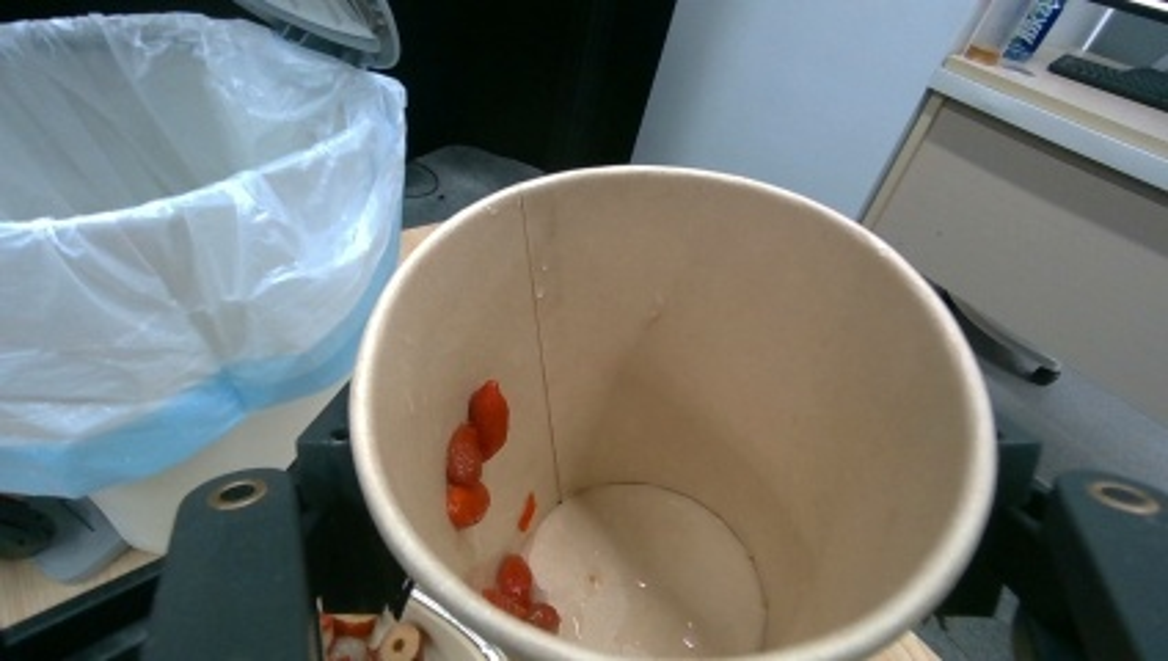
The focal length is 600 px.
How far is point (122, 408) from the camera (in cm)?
23.6
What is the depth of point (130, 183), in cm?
35.7
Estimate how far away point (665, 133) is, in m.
1.792
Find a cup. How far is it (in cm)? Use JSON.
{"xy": [676, 414], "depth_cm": 14.1}
